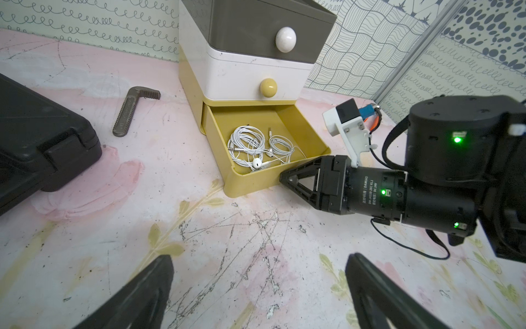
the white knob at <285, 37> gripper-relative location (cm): right 4, then up 11, then forward 22
